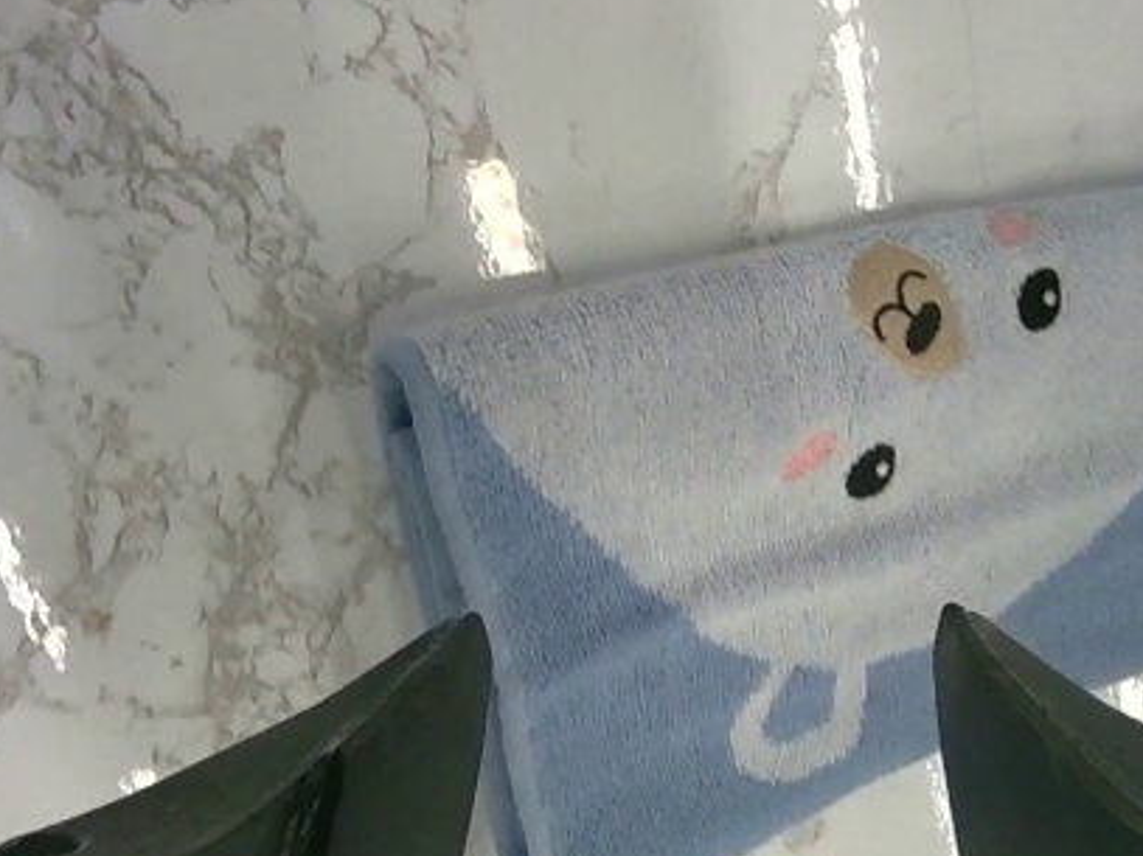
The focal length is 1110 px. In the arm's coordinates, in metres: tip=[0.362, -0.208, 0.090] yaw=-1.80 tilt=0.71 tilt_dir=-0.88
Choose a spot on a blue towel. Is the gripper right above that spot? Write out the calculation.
Blue towel: at (711, 486)
Going straight down, the gripper lands at: (552, 501)
Gap right in the image ≈ 0.035 m
Gap up in the image ≈ -0.004 m
Image right, in the arm's axes = (cos(yaw), sin(yaw)) = (cos(-1.80), sin(-1.80)) = (-0.227, -0.974)
Image up, in the arm's axes = (-sin(yaw), cos(yaw)) = (0.974, -0.227)
Move = gap right × image right + gap up × image up = 0.035 × (-0.227, -0.974) + (-0.004) × (0.974, -0.227) = (-0.012, -0.033) m
Target = tip + move = (0.362, -0.208) + (-0.012, -0.033) = (0.350, -0.241) m
Distance to move = √((-0.012)² + (-0.033)²) = 0.035 m
Lined up (within 0.02 m)? 0.035 ≥ 0.02, so no
